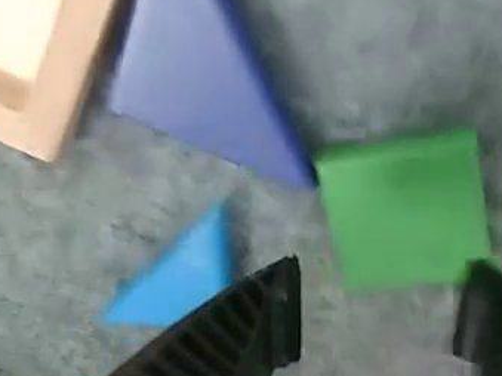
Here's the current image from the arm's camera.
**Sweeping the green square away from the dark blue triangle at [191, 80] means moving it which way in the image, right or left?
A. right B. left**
A. right

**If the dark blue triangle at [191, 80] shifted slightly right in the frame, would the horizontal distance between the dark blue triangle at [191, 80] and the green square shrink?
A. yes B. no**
A. yes

